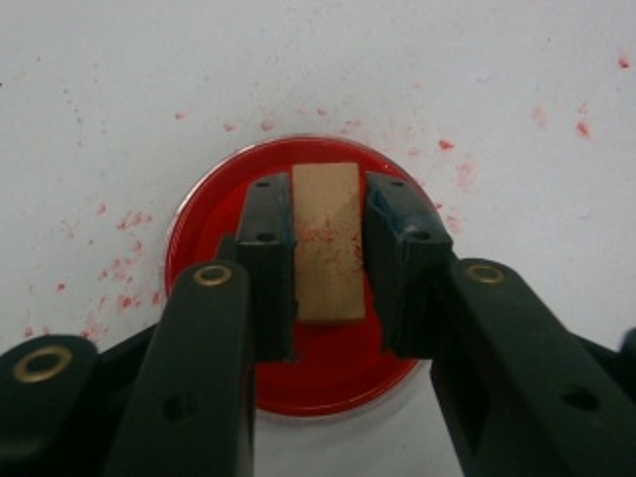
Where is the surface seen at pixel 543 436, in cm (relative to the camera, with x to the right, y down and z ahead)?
(2.6, 2.3, 5.0)

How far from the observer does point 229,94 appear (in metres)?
0.142

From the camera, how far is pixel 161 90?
0.142m

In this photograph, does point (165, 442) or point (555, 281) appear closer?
point (165, 442)

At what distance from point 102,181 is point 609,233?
15.8cm

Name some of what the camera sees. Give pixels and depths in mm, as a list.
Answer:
- small tan wooden stamp block [326, 243]: 98 mm

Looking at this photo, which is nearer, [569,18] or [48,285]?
[48,285]

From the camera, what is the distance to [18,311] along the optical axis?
123 millimetres

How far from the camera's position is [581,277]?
0.131 meters

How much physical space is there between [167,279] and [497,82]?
0.402 ft

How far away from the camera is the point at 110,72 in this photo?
0.143 meters

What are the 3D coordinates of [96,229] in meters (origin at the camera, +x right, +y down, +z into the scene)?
(-0.068, -0.003, 0.130)

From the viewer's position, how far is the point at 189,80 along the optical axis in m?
0.143

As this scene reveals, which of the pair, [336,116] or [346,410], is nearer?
[346,410]

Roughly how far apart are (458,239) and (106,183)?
0.363ft

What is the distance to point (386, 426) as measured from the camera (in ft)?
0.395

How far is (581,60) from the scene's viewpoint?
14.8 cm

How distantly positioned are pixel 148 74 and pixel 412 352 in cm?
12.3
